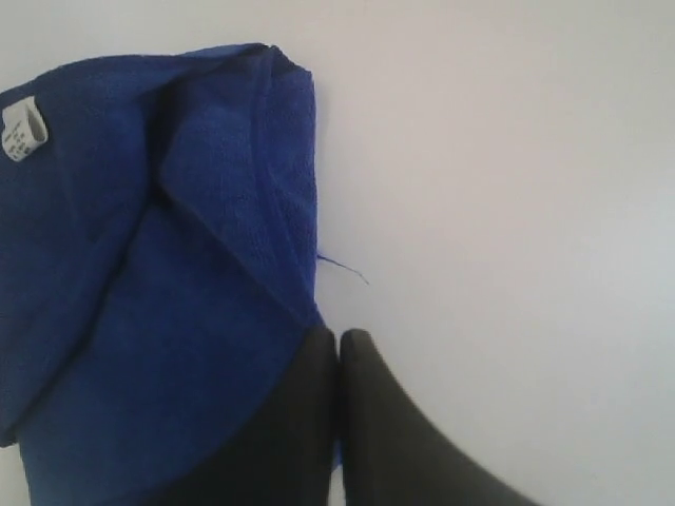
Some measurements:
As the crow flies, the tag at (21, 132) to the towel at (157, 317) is 9.6 cm.
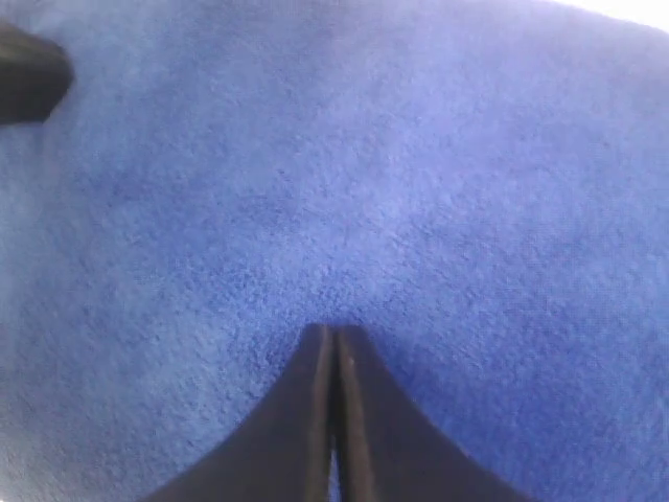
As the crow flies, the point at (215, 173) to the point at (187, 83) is 2.7 cm.
